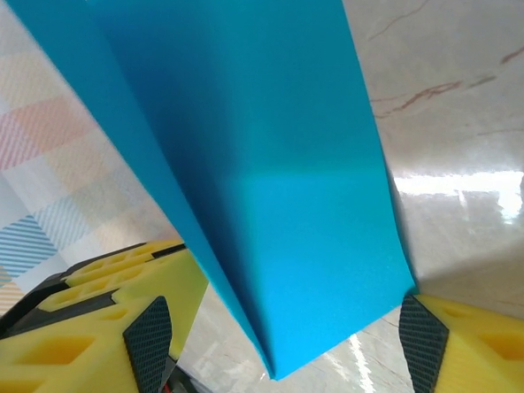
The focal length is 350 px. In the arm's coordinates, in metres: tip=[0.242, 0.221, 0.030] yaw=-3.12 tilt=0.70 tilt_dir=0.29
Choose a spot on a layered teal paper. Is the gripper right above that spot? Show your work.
Layered teal paper: at (219, 76)
Spot straight below the gripper: (328, 263)
Offset right in the image ≈ -0.039 m
Offset up in the image ≈ 0.050 m
Image right, in the arm's axes = (cos(yaw), sin(yaw)) = (cos(-3.12), sin(-3.12)) = (-1.000, -0.022)
Image up, in the arm's axes = (-sin(yaw), cos(yaw)) = (0.022, -1.000)
Move = offset right × image right + offset up × image up = -0.039 × (-1.000, -0.022) + 0.050 × (0.022, -1.000) = (0.040, -0.049) m
Target = tip + move = (0.242, 0.221) + (0.040, -0.049) = (0.282, 0.172) m
Distance to move = √(0.040² + (-0.049)²) = 0.063 m
Lined up (within 0.02 m)? 0.063 ≥ 0.02, so no
